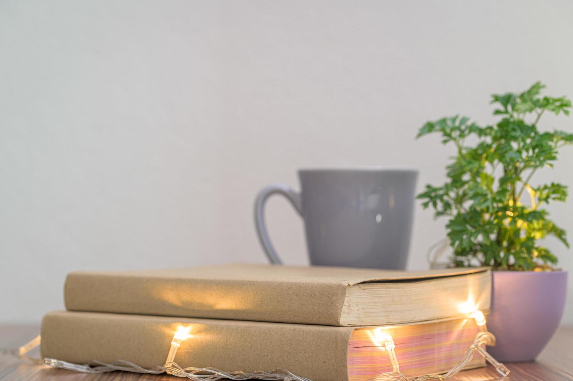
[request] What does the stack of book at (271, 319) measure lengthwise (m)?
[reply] 0.243
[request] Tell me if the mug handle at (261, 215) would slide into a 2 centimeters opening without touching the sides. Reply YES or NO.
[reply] NO
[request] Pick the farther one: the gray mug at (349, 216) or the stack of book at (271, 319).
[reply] gray mug
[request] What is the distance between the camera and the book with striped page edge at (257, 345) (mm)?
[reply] 472
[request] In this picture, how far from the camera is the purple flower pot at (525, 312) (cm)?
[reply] 54.0
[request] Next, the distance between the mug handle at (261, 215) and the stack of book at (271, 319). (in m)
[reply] 0.212
